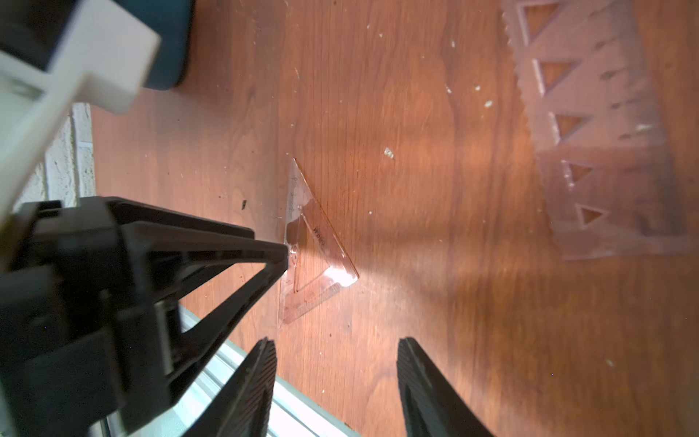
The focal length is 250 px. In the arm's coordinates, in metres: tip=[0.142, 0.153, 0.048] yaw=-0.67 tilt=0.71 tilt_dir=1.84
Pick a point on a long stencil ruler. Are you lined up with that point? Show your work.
Long stencil ruler: at (586, 85)
Where the gripper would land if it went straight down: (388, 313)
Error right in the picture: about 0.071 m
Error up in the picture: about 0.093 m
Picture right, in the arm's axes = (cos(yaw), sin(yaw)) = (cos(-0.67), sin(-0.67)) = (0.784, -0.621)
Picture up, in the arm's axes = (-sin(yaw), cos(yaw)) = (0.621, 0.784)
Move = error right * picture right + error up * picture up = 0.071 * (0.784, -0.621) + 0.093 * (0.621, 0.784) = (0.113, 0.029) m
New position = tip + move = (0.142, 0.153) + (0.113, 0.029) = (0.255, 0.182) m
Length of the move = sqrt(0.113^2 + 0.029^2) = 0.117 m
Lined up (within 0.02 m)? 0.117 >= 0.02, so no
